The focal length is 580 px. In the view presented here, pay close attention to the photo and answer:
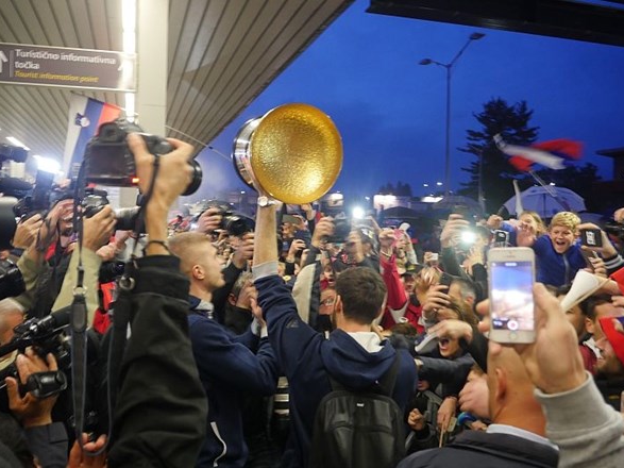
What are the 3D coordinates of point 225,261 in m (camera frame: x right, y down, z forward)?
(-0.85, 0.27, 5.66)

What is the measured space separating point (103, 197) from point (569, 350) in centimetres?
216

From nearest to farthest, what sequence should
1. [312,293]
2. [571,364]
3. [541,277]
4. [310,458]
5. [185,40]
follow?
[571,364] → [310,458] → [312,293] → [541,277] → [185,40]

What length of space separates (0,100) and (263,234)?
35.5ft

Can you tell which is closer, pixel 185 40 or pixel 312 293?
pixel 312 293

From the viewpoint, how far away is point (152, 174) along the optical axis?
1.47 metres

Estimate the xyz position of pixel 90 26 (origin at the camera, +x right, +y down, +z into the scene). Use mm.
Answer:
(-2754, -2587, 7140)

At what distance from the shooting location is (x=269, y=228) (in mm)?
2656

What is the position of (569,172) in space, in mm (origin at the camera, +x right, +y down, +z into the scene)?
(14313, -3403, 32646)

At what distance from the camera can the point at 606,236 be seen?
18.6 ft

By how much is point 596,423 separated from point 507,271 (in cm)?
40

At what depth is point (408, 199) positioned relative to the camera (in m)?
51.7

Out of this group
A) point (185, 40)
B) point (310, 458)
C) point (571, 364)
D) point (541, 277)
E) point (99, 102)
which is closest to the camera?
point (571, 364)

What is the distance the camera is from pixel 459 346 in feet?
11.3

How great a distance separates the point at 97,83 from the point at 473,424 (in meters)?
3.90

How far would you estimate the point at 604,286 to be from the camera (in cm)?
323

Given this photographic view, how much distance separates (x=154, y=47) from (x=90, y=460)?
4.02 meters

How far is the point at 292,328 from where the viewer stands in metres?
2.65

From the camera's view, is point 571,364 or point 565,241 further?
point 565,241

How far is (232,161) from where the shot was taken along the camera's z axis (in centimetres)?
264

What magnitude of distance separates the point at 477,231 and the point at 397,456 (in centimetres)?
371

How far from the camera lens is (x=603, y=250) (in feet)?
17.9

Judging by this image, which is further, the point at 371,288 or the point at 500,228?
the point at 500,228
